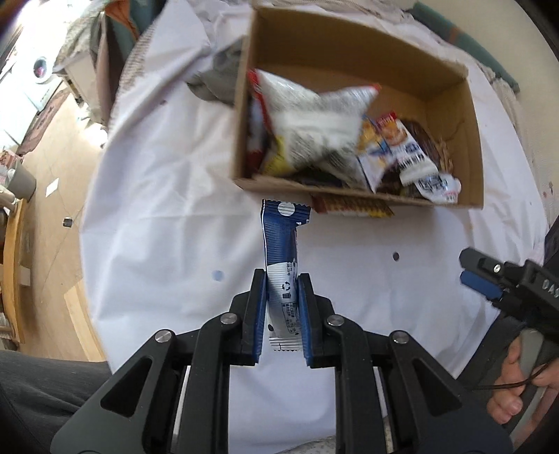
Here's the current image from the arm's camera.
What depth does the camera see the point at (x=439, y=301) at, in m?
The range from the camera to the point at (x=439, y=301) is 0.207 metres.
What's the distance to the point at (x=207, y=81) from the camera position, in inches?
The camera is separated from the point at (x=207, y=81) by 9.1 inches.
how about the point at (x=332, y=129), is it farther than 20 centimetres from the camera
no
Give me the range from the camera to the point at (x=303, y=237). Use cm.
The point at (x=303, y=237) sits 21.8 centimetres from the camera.
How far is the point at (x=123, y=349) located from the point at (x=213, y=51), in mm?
Taking depth into account, the point at (x=123, y=349) and the point at (x=213, y=51) are 500 millimetres apart.
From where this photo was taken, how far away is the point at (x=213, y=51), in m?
From the viewpoint of this photo, the point at (x=213, y=51) is 0.308 metres away.
